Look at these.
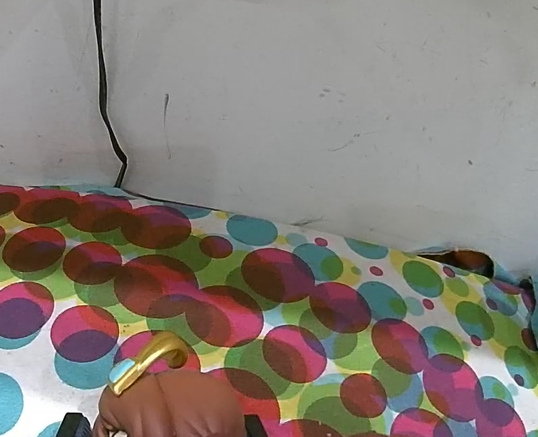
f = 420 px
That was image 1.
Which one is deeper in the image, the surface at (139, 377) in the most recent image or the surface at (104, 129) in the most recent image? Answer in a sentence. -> The more distant is the surface at (104, 129) in the most recent image.
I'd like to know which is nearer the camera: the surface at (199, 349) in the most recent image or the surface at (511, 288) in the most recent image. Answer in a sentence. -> The surface at (199, 349) in the most recent image is closer.
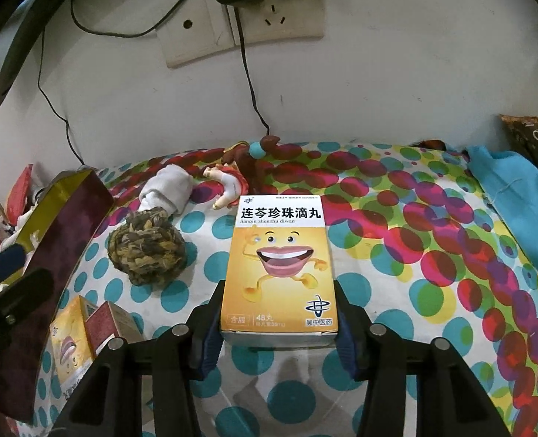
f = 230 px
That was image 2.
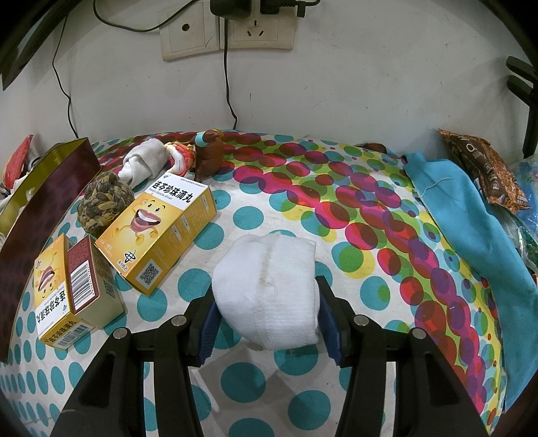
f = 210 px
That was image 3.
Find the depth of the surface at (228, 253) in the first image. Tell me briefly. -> 170 mm, roughly.
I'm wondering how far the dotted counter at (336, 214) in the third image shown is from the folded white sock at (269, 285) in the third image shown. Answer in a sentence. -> It's about 102 mm.
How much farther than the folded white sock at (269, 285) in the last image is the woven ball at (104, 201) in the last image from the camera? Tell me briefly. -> Looks like 34 mm.
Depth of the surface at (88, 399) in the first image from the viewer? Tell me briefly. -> Close to 107 mm.
